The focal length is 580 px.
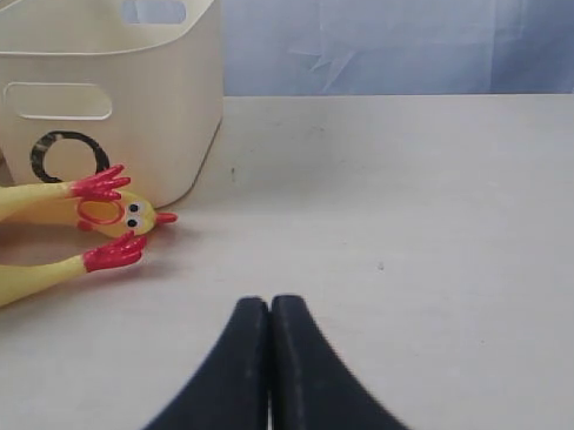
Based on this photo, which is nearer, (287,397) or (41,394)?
(287,397)

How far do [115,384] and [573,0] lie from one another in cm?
68.5

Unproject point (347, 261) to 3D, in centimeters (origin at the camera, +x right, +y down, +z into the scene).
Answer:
(4.5, 3.5, 44.0)

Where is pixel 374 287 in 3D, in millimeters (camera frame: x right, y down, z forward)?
(62, 51, 416)

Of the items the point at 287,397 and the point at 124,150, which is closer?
the point at 287,397

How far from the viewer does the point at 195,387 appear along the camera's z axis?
84 millimetres

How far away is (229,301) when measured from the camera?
406mm

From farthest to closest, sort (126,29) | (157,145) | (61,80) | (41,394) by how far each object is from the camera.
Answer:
(126,29) → (157,145) → (61,80) → (41,394)

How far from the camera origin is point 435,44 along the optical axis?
75.8 cm

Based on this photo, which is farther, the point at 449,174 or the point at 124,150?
the point at 449,174

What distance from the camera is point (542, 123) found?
24.41 inches

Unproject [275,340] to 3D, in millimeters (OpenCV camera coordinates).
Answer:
(-2, 21, 98)

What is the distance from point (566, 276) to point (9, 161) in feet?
1.44

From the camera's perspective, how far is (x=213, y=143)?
0.60m

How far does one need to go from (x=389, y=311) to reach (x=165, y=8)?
54.0 cm

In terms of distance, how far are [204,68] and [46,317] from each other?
25.5cm

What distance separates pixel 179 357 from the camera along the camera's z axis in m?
0.36

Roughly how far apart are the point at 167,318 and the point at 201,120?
0.21 m

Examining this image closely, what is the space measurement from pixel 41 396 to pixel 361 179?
0.32 m

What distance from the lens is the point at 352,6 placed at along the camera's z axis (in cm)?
73.9

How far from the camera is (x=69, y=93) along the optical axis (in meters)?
0.44

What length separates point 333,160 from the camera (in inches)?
22.22

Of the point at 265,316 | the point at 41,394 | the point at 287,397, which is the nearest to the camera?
the point at 287,397
